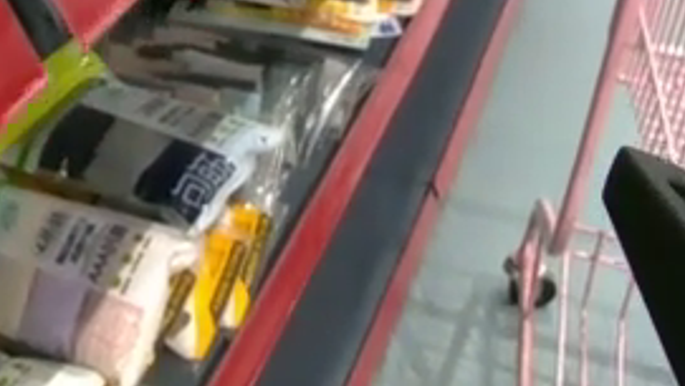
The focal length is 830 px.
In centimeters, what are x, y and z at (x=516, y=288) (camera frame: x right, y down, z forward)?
(27.2, 15.3, 136.0)

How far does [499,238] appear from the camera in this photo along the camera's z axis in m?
1.482

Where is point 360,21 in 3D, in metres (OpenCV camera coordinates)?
(0.020, -0.197, 0.981)

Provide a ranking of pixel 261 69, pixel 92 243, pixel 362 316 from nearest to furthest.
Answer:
pixel 92 243
pixel 261 69
pixel 362 316

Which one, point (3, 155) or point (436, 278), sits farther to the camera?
point (436, 278)

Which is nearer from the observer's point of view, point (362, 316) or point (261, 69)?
point (261, 69)

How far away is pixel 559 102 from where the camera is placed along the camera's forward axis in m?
1.795

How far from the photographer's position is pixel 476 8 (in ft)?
5.716

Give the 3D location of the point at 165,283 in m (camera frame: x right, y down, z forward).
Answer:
(-0.128, 0.067, 0.599)

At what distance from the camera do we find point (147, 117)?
681mm

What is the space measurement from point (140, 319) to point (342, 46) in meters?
0.467

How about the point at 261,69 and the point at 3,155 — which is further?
the point at 261,69

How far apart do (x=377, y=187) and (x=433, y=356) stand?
0.273 meters

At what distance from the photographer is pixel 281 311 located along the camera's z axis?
2.329 ft

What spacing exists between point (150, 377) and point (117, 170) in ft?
0.536

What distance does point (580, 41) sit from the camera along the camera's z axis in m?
1.981

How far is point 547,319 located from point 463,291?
0.133m

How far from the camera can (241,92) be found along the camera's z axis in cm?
80.0

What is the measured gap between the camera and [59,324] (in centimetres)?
58.5

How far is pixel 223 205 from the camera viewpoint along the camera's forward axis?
63.9cm

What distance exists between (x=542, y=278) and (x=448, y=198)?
24.8cm

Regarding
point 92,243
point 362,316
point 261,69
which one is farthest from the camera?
point 362,316

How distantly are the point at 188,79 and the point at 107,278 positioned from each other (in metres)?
0.290
